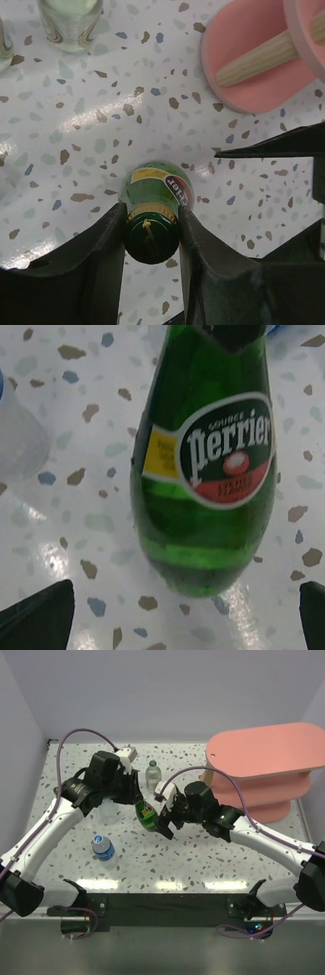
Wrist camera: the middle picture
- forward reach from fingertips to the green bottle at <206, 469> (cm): 2.4
